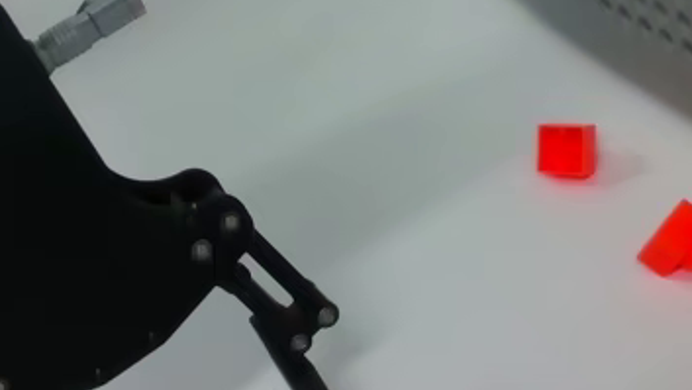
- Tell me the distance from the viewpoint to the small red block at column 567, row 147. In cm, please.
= 38.0
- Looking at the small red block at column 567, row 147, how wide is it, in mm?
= 18
